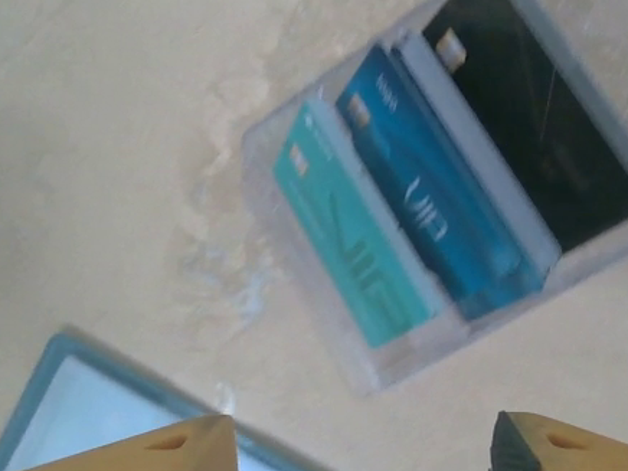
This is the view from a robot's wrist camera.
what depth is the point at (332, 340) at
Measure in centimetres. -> 23.6 centimetres
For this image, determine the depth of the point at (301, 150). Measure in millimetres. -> 211 millimetres
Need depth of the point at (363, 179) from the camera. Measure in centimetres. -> 18.8 centimetres
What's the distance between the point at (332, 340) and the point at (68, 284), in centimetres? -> 12.3 centimetres
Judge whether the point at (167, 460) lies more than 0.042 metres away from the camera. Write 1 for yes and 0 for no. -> 1
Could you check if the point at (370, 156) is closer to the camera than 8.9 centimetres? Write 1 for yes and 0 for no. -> 0
